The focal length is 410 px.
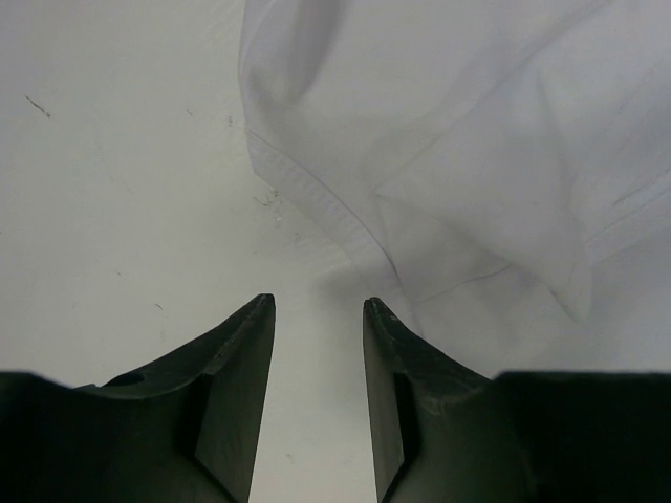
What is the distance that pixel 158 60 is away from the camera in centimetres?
17.5

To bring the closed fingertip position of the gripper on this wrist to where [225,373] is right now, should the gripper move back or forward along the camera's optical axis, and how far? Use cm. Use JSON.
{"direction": "back", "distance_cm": 6.4}

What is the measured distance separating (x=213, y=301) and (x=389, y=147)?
0.11 meters

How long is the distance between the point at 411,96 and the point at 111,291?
186 mm

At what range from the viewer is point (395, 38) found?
0.14 m

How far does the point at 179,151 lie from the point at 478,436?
0.18 meters

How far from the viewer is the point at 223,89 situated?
16.9 centimetres

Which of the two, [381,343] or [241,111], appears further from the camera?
[241,111]

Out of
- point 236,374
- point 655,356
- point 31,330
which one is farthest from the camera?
point 31,330

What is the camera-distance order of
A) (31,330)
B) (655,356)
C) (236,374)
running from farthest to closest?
(31,330) > (655,356) > (236,374)

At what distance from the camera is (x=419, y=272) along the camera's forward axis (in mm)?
164

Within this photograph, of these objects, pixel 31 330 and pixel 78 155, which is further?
pixel 31 330

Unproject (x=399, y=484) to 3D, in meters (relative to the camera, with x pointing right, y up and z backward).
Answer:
(0.013, -0.041, -0.074)

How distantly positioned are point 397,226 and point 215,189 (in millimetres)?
83

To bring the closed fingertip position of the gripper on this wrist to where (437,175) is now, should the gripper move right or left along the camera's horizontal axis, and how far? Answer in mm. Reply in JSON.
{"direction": "right", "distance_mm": 45}

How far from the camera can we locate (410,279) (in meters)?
0.17

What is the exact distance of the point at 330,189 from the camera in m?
0.17

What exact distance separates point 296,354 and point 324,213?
0.07 m

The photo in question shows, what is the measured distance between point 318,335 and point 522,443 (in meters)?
0.16

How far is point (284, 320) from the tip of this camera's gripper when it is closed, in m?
0.05

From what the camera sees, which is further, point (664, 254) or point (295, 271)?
point (295, 271)

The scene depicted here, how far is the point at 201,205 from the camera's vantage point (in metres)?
0.19

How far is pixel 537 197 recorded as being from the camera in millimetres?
142

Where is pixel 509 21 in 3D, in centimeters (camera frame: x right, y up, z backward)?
(5.7, 7.6, -13.0)

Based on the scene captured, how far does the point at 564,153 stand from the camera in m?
0.14

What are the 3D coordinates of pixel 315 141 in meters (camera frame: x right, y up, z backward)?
(-0.006, 0.046, -0.163)

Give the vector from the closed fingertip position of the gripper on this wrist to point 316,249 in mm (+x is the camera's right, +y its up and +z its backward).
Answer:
(-1, 20, -27)
